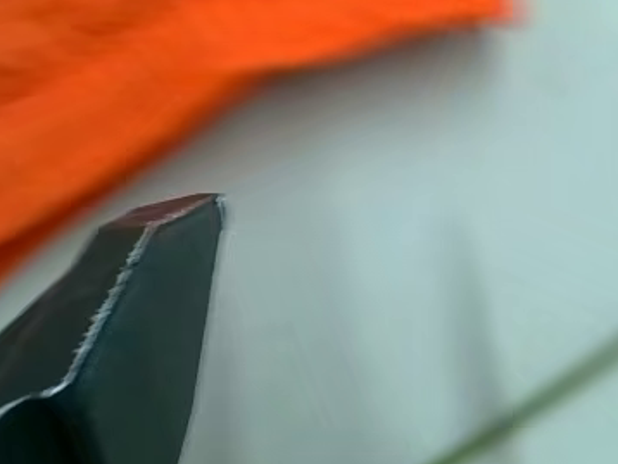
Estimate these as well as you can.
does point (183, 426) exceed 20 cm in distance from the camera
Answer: no
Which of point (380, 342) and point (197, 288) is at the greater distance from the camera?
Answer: It would be point (380, 342).
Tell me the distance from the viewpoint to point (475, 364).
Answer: It's roughly 16.7 cm from the lens.
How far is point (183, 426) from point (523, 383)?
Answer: About 11.0 cm, straight-line.
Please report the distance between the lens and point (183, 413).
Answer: The depth is 8.5 cm.
